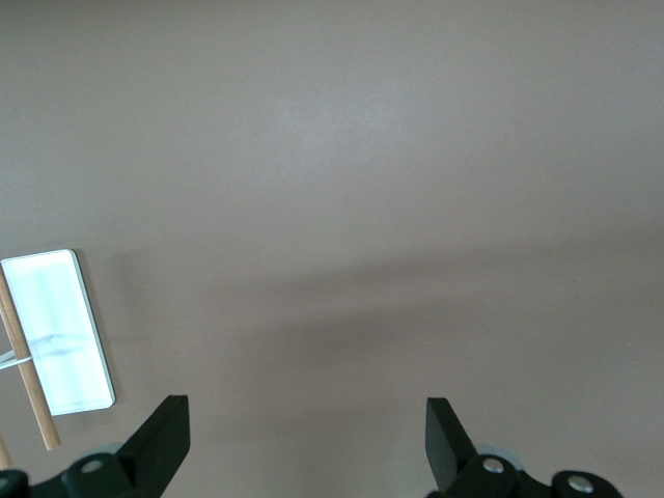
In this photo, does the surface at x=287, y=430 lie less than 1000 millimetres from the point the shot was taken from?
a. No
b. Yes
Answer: b
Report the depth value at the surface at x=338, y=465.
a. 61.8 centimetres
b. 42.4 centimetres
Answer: a
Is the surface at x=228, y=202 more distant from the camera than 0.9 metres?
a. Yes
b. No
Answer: b
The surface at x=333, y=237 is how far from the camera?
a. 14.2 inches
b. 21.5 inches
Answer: b
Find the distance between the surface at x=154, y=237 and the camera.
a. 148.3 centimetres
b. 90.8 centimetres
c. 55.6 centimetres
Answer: c
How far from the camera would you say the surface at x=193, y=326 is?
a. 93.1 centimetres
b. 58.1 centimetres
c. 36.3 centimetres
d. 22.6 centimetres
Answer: b
